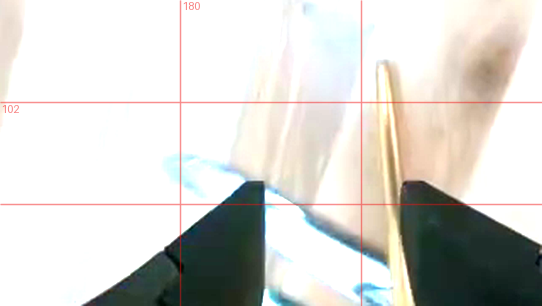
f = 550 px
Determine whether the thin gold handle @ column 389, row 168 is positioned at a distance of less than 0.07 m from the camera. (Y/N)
N
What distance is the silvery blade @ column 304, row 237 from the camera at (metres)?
0.189 m or so.
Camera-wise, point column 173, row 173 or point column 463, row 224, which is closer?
Closer: point column 463, row 224
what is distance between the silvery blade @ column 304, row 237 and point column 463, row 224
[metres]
approx 0.107 m
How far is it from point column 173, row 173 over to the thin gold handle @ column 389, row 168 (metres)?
I'd say 0.078 m.
